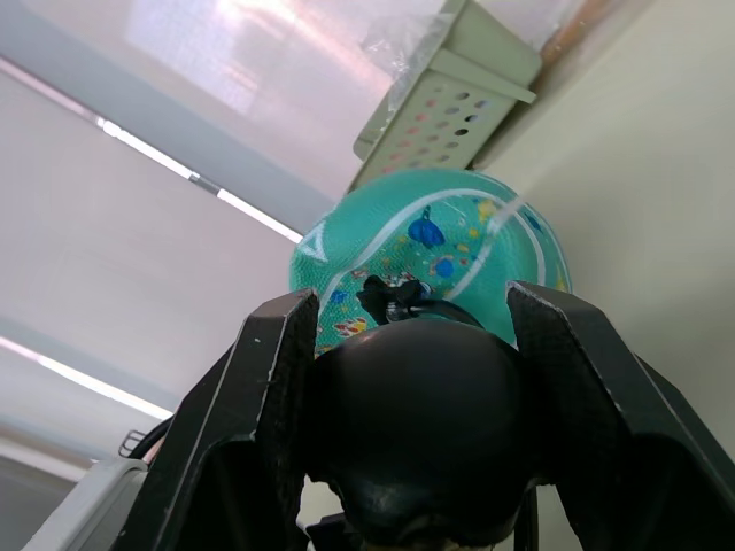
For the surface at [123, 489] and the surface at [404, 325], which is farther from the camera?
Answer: The surface at [123, 489]
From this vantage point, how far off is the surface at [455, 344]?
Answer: 0.08 m
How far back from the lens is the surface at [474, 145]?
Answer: 0.50 m
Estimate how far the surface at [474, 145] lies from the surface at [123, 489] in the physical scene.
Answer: 0.46 m
